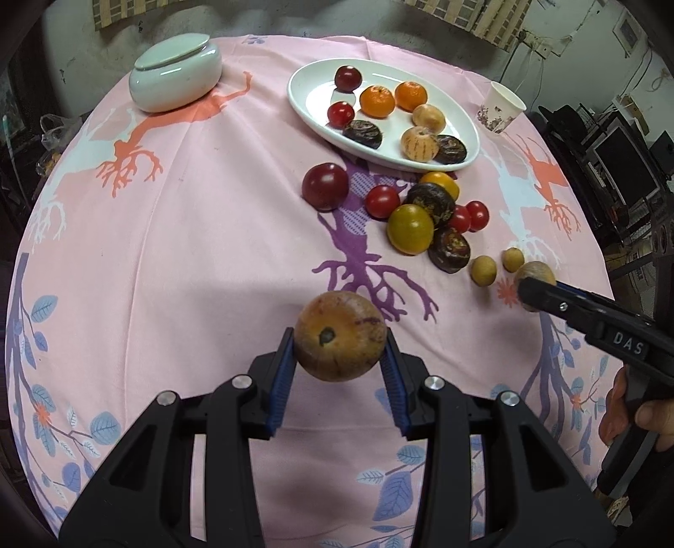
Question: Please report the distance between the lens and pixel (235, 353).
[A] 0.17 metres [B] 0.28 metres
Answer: A

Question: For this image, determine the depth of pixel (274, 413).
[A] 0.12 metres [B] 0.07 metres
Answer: B

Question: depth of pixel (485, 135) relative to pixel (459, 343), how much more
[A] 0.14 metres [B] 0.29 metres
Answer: A

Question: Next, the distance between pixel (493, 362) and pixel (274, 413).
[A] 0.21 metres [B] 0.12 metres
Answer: A

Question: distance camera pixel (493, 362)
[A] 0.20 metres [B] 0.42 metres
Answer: A

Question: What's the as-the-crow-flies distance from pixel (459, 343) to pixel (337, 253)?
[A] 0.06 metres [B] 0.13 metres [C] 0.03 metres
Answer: B

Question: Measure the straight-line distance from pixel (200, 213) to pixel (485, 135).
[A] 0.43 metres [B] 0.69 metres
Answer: A

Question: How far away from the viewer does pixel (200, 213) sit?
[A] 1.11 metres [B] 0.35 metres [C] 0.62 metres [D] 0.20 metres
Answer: D

